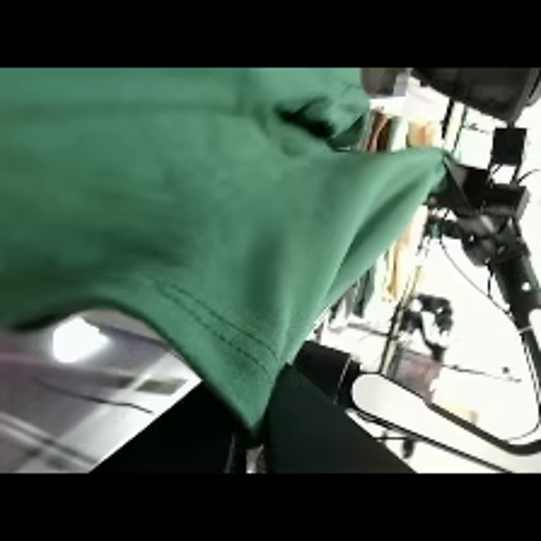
Along the camera's viewing axis, the spot at column 332, row 332 is 44.4 inches out.
The camera sees the spot at column 353, row 375 at a depth of 31.4 inches.
The segment joining the spot at column 332, row 332 and the spot at column 114, row 373 has a length of 29.5 inches.
